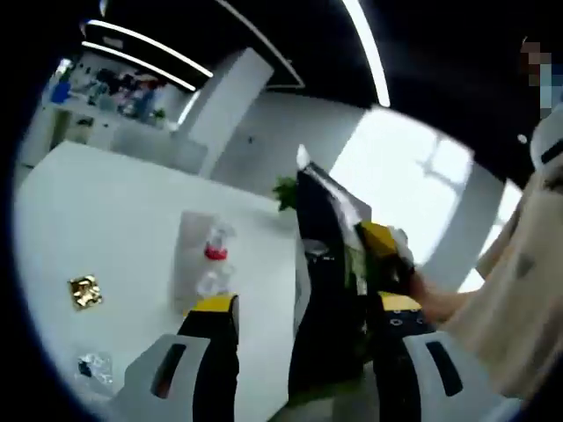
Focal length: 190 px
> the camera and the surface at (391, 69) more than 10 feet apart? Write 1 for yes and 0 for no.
0
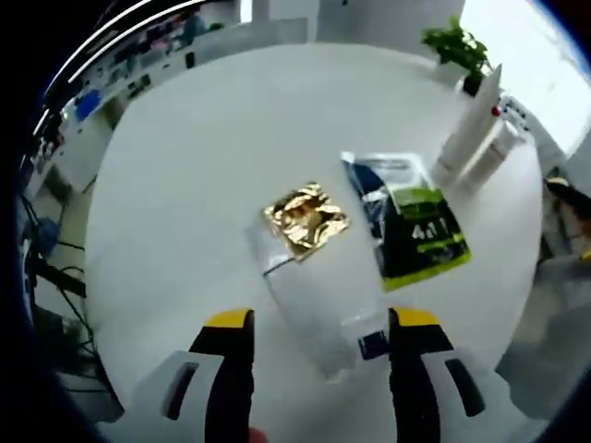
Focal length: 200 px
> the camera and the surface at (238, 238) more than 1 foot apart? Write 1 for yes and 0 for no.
0
